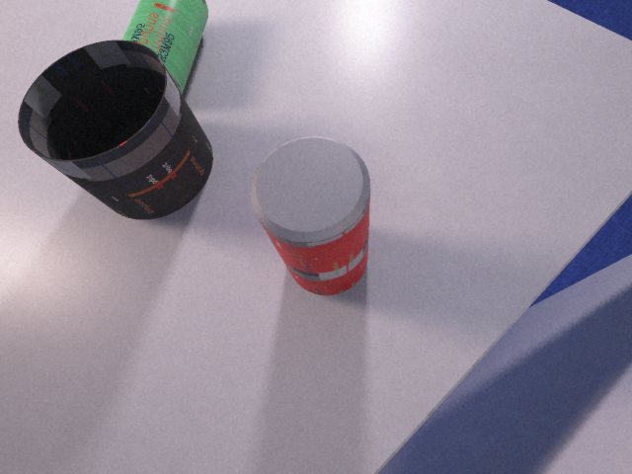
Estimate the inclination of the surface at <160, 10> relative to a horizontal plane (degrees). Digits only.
21
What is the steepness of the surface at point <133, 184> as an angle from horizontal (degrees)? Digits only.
90
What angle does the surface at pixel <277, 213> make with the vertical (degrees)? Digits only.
90
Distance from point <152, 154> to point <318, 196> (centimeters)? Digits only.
15.7
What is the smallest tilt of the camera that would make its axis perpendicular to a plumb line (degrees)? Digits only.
66
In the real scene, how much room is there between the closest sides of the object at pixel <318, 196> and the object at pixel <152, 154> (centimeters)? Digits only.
10.5
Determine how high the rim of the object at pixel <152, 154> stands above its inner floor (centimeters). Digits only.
8.8
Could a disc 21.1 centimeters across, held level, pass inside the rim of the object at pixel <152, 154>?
no
